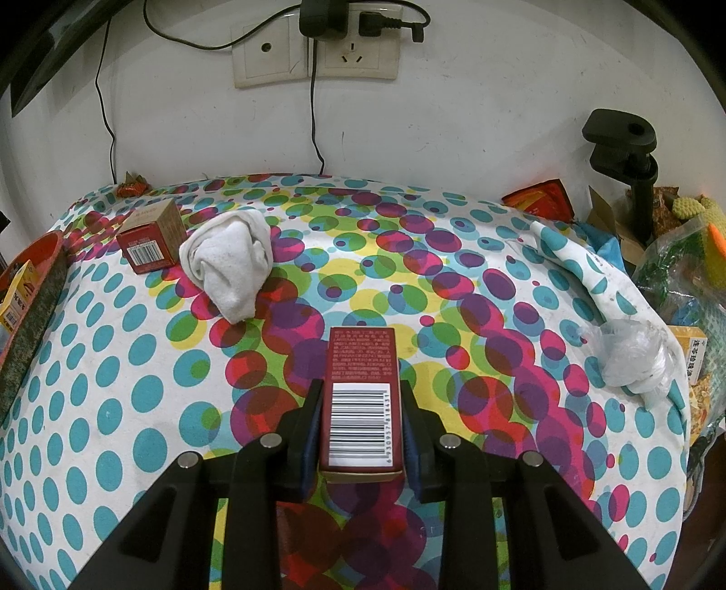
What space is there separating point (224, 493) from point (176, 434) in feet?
0.230

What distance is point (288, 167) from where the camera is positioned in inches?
11.15

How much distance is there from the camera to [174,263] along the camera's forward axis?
0.610 ft

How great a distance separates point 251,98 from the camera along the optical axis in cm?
21.7

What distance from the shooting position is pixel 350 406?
3.74 inches

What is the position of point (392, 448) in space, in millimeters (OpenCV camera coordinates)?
(11, 45, 85)

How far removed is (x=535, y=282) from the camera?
0.604 feet

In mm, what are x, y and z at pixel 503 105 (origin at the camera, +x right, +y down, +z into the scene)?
(141, -202, 186)

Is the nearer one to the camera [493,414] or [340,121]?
[493,414]

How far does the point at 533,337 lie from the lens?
0.151 meters

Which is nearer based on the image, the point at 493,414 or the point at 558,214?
the point at 493,414

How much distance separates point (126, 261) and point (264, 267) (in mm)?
174

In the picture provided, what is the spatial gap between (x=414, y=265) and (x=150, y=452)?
0.200 meters

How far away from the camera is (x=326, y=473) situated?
0.083 meters

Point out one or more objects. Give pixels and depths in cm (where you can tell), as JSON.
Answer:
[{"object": "dark red carton", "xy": [361, 395], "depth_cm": 9.8}, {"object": "dotted tablecloth", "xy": [114, 386]}]

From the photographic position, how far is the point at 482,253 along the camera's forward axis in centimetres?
20.3

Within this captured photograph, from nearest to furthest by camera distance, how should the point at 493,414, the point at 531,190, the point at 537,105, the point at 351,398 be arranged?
the point at 351,398
the point at 493,414
the point at 537,105
the point at 531,190

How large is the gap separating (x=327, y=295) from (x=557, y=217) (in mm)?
281
